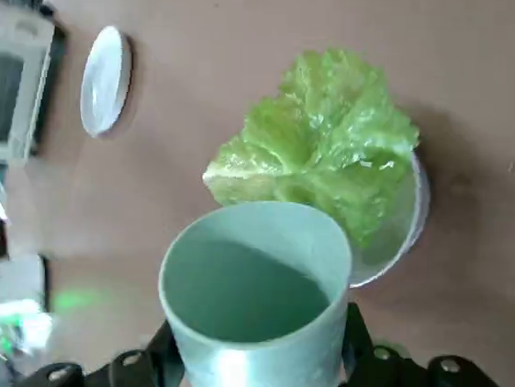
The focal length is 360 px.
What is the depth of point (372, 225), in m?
0.216
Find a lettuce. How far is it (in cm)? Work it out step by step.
Position in the image: (327, 145)
Endpoints: (253, 106), (394, 196)
Span in pixels = sqrt((394 - 253)**2 + (196 - 106)**2) = 167 px
True span ~ 10.9 cm
Depth = focal length * true span / span in pixels = 360 * 10.9 / 167 = 23.5 cm
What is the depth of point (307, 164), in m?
0.243
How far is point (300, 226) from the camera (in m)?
0.135
